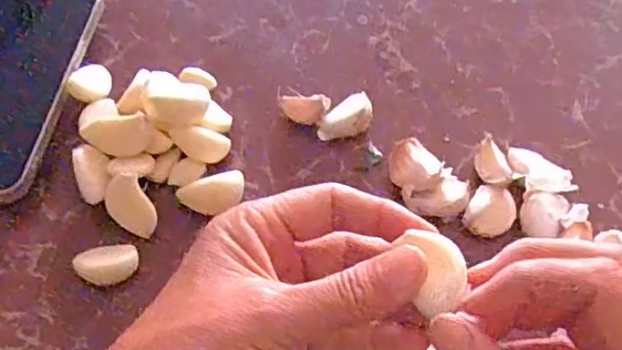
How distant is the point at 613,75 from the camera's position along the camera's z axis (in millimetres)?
406

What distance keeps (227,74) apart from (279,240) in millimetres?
152

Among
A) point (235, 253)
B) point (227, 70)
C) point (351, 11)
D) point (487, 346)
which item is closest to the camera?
point (487, 346)

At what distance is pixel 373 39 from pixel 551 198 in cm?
14.7

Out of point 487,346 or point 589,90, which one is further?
point 589,90

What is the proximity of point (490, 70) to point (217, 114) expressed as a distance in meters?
0.176

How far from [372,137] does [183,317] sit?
0.582ft

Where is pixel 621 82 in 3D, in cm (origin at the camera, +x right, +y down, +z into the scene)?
(19.9, -5.9, 40.4)

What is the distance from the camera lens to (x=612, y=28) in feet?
1.410

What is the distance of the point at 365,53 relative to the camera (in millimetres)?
394

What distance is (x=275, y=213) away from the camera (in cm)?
25.3

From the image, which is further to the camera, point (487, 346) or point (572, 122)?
point (572, 122)

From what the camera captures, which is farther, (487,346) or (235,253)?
(235,253)

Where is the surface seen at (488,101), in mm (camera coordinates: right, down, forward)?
(109, -45, 386)

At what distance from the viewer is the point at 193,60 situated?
0.374 m

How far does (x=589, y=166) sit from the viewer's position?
369 millimetres

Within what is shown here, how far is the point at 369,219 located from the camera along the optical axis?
25.8 cm

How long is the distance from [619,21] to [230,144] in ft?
0.939

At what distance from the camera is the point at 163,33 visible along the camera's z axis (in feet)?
1.264

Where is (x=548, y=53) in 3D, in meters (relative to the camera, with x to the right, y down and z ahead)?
(0.155, -0.079, 0.411)

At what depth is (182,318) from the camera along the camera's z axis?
8.60 inches

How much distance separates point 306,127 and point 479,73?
121mm

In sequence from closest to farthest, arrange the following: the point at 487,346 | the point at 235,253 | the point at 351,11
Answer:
the point at 487,346 < the point at 235,253 < the point at 351,11
